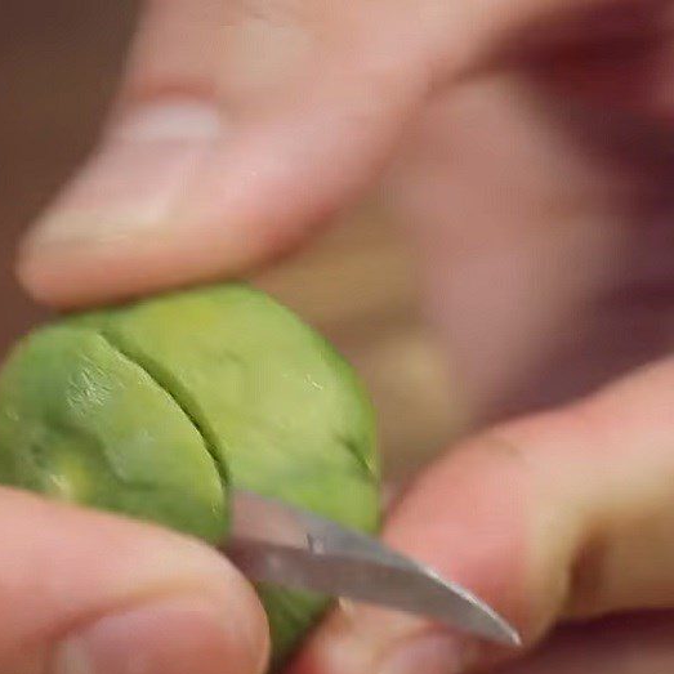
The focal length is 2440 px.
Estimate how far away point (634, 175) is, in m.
0.259
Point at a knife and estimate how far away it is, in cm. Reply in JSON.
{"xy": [348, 566], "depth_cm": 17.4}
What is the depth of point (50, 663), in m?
0.174
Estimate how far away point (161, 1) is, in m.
0.215
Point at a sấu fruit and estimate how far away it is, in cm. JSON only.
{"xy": [187, 419], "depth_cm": 17.8}
